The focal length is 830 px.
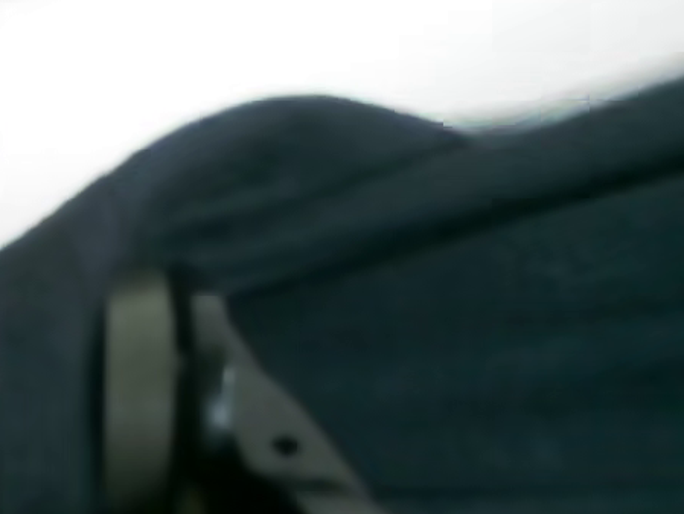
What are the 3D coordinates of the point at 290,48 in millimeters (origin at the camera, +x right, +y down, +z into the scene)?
(-32, -116, 492)

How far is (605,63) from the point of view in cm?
45.9

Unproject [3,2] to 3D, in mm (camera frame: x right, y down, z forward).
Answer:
(-219, -168, 528)

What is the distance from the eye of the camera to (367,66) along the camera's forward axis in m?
0.48

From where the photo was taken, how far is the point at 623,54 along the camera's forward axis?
0.46 meters

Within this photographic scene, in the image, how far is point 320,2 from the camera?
1.654 ft

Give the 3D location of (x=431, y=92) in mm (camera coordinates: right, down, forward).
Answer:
(41, -82, 463)

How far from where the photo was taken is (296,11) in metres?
0.50

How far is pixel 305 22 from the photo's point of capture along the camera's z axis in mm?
498

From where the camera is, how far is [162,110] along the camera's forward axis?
1.571ft

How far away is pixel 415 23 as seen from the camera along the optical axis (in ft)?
1.60

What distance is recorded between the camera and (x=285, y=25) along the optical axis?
50.0 centimetres
